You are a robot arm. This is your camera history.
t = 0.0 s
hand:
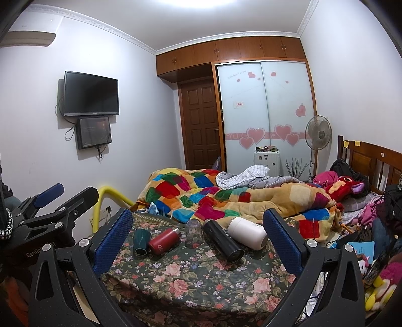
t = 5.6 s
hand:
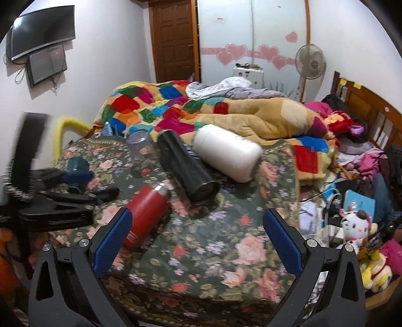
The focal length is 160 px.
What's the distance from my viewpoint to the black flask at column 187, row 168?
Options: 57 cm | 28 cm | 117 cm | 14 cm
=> 28 cm
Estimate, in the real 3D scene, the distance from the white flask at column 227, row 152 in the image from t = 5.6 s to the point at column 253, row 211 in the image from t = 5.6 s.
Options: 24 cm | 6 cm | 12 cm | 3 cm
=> 12 cm
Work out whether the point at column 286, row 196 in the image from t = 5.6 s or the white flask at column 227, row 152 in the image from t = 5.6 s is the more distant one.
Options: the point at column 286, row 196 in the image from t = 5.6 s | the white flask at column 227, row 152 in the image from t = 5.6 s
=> the point at column 286, row 196 in the image from t = 5.6 s
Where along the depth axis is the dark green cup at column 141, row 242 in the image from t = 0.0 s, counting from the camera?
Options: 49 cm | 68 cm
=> 49 cm
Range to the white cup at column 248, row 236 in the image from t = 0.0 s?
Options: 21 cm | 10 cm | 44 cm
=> 44 cm
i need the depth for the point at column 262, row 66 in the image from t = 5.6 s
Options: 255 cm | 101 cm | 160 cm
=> 160 cm
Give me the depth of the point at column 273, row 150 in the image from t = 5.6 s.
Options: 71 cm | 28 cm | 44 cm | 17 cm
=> 44 cm
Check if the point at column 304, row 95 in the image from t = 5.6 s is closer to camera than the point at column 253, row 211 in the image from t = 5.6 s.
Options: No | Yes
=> No
